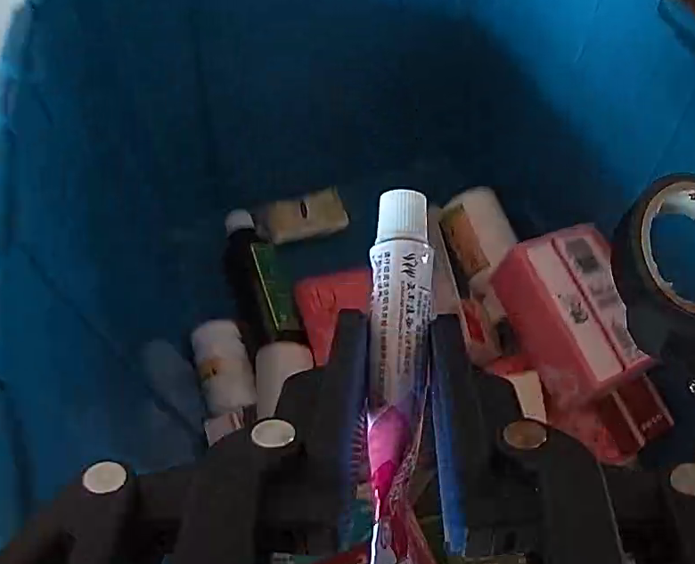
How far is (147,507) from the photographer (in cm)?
7.4

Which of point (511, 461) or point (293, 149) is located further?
point (293, 149)

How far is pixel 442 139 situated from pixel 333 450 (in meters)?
0.46

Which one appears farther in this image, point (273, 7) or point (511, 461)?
point (273, 7)

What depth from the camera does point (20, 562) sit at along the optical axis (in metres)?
0.06

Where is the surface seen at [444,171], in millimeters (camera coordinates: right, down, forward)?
(93, -105, 512)

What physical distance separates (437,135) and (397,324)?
409 millimetres

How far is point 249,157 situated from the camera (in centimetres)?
45.1

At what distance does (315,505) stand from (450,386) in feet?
0.11

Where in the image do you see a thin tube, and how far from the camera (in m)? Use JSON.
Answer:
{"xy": [400, 300], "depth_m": 0.121}

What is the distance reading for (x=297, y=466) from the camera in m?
0.08

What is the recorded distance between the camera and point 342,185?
19.98 inches

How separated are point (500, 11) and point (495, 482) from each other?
39.4 cm

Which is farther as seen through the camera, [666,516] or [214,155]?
[214,155]

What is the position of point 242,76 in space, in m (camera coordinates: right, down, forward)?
(-0.081, -0.152, 0.388)

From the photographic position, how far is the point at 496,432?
0.280ft

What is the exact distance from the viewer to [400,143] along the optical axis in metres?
0.49

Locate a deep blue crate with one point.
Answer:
(306, 86)

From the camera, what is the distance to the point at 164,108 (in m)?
0.39
